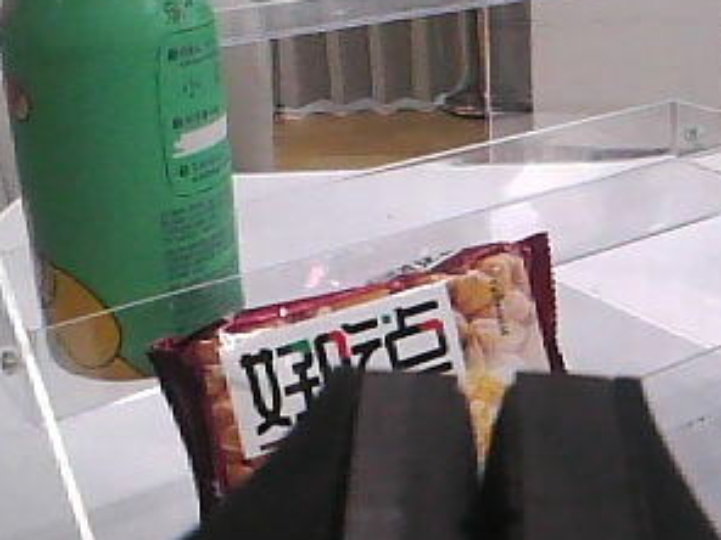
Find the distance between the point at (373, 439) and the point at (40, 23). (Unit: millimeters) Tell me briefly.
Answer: Roughly 285 mm in a straight line.
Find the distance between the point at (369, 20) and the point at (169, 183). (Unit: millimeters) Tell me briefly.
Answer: Roughly 144 mm in a straight line.
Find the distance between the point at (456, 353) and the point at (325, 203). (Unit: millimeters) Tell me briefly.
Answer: Roughly 452 mm in a straight line.
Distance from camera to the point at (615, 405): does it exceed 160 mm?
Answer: Nope.
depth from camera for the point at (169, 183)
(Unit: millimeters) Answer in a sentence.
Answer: I'd say 375 mm.
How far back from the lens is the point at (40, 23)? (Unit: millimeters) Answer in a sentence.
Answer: The depth is 357 mm.
